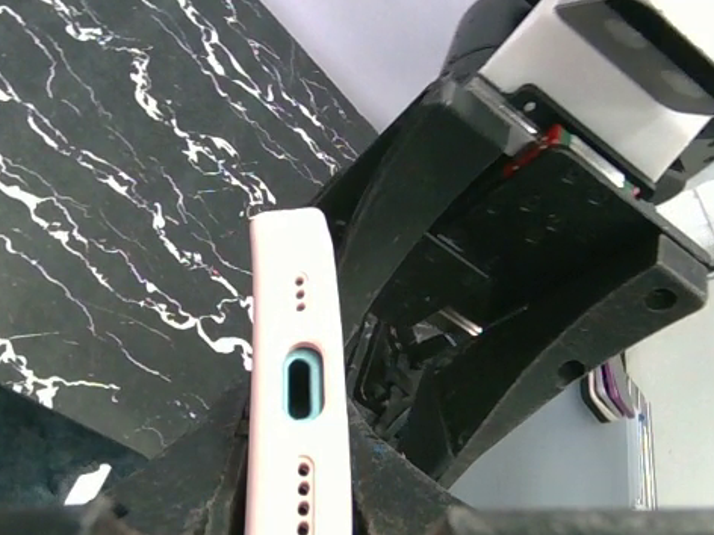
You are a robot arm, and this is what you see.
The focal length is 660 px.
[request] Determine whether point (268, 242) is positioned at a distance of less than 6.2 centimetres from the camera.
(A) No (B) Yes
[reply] A
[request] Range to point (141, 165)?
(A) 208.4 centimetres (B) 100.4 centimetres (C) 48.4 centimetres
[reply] C
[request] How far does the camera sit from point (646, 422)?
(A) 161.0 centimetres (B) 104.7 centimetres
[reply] B
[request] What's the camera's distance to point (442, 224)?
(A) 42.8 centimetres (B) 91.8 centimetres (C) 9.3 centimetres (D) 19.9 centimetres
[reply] D
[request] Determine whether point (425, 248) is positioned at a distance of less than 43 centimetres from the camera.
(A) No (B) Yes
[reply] B
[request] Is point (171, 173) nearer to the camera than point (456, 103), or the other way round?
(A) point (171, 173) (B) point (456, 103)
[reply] B
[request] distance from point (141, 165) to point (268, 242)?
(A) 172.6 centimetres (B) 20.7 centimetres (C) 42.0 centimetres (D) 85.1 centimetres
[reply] C
